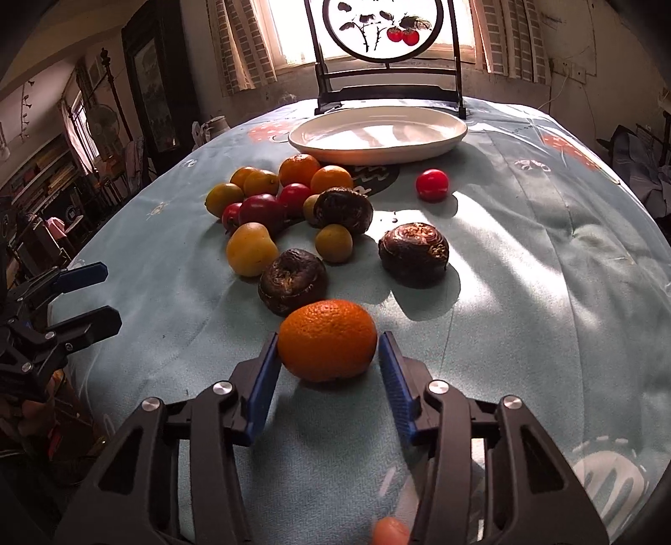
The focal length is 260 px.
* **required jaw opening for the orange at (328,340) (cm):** 4
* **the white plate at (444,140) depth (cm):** 24
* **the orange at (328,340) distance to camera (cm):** 10
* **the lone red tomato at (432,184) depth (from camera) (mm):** 209
